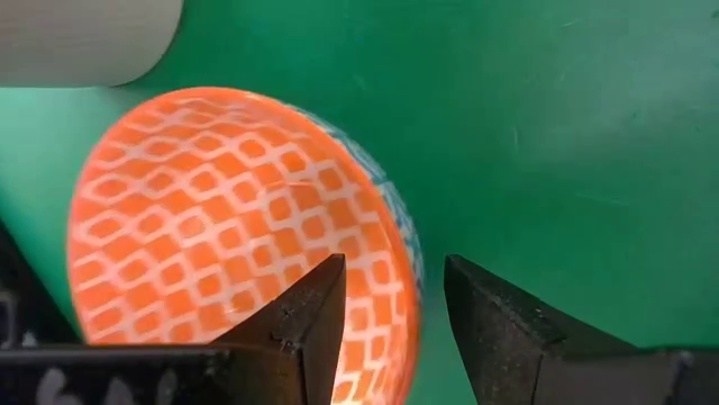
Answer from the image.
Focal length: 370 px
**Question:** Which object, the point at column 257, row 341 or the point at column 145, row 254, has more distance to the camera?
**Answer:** The point at column 145, row 254.

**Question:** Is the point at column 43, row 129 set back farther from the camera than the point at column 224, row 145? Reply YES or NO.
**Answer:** YES.

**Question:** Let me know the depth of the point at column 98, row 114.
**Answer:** 17.5 centimetres.

